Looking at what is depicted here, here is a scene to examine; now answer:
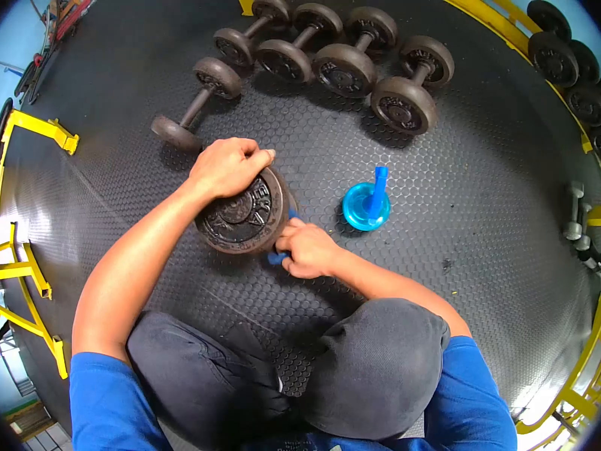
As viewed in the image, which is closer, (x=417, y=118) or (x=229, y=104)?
(x=417, y=118)

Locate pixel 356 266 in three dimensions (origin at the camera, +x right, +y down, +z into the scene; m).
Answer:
(0.087, 0.065, 0.352)

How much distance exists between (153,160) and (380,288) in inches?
26.20

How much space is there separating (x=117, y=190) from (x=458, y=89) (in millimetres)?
1110

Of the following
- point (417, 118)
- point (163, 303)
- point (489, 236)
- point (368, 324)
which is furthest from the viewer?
point (163, 303)

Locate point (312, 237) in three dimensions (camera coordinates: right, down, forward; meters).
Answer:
(0.019, 0.020, 0.379)

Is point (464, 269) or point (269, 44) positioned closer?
point (269, 44)

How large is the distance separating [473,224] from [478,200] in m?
0.068

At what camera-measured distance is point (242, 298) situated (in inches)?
20.73

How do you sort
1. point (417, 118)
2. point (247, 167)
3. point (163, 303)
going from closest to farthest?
point (247, 167) < point (417, 118) < point (163, 303)

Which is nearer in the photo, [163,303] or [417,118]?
[417,118]

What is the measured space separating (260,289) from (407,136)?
0.510m

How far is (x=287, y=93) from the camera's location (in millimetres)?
526

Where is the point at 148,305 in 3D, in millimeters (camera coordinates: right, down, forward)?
(-464, 250, 569)

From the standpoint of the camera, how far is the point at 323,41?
1.572 feet

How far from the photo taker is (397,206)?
49.4 cm

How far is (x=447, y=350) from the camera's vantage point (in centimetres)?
21.7

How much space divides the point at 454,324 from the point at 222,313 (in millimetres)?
507

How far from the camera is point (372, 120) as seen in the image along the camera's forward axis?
50.7 centimetres

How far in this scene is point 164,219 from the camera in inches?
8.67

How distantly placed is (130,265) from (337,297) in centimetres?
42.5

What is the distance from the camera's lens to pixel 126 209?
569 millimetres

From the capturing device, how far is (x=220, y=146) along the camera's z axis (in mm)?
279
